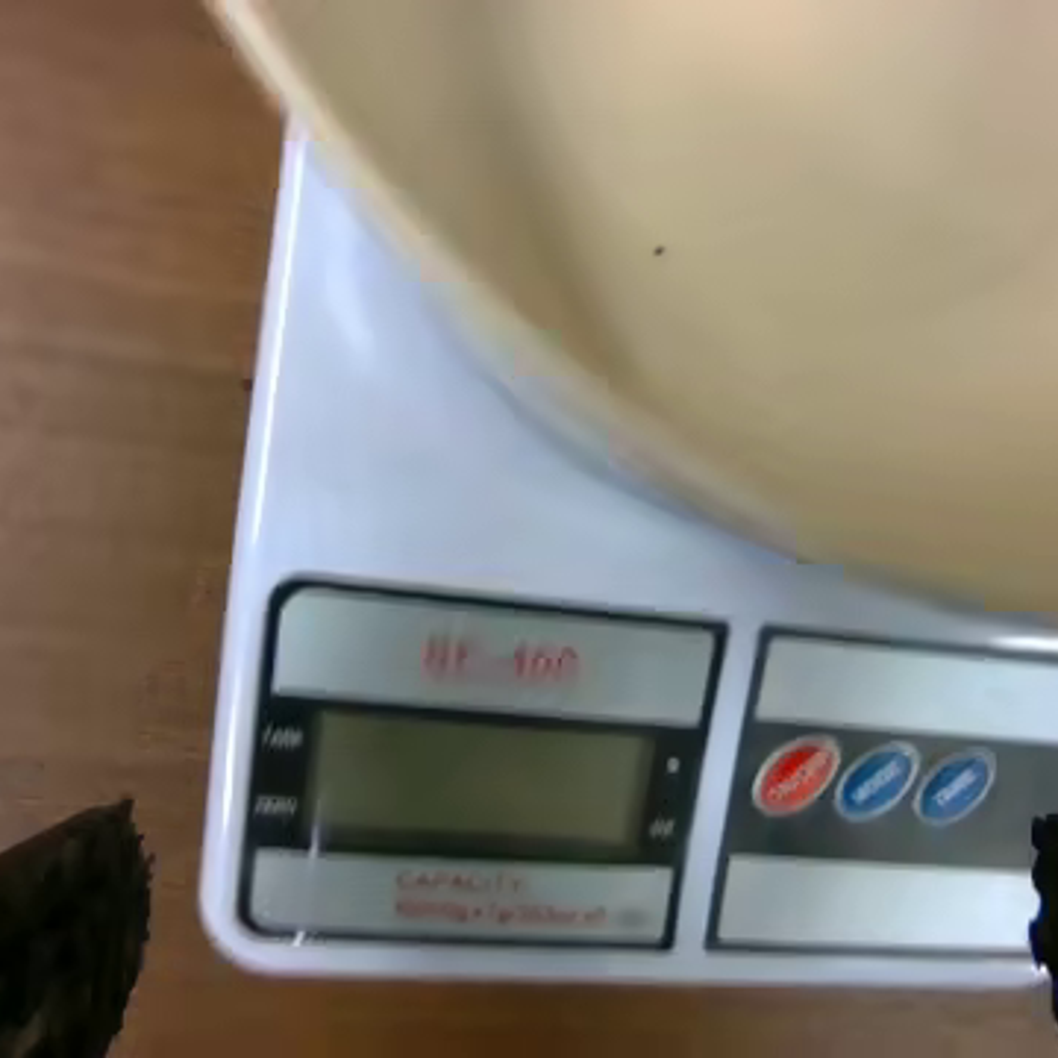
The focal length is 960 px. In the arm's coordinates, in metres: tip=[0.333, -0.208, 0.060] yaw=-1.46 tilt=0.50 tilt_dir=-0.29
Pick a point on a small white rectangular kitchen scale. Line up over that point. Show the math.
Small white rectangular kitchen scale: at (618, 753)
Spot straight below the gripper: (533, 753)
Error right in the image: about 0.013 m
Error up in the image: about 0.000 m
Image right, in the arm's axes = (cos(yaw), sin(yaw)) = (cos(-1.46), sin(-1.46)) = (0.111, -0.994)
Image up, in the arm's axes = (-sin(yaw), cos(yaw)) = (0.994, 0.111)
Move = error right * image right + error up * image up = 0.013 * (0.111, -0.994) + 0.000 * (0.994, 0.111) = (0.001, -0.013) m
Goal = tip + move = (0.333, -0.208) + (0.001, -0.013) = (0.334, -0.221) m
Length of the move = sqrt(0.001^2 + (-0.013)^2) = 0.013 m
Lined up already (within 0.02 m)? 0.013 < 0.02, so yes
